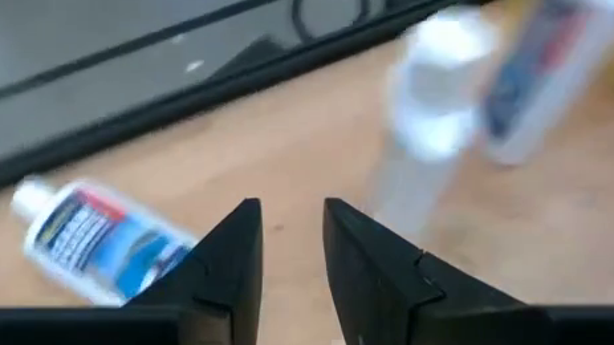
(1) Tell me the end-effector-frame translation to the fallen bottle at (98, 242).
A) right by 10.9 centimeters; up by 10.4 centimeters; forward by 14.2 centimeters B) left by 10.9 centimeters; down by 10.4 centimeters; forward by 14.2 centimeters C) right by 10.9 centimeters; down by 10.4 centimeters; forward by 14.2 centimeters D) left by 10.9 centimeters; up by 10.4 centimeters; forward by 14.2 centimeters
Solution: B)
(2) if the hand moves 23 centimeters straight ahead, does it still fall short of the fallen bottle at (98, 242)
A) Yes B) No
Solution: B)
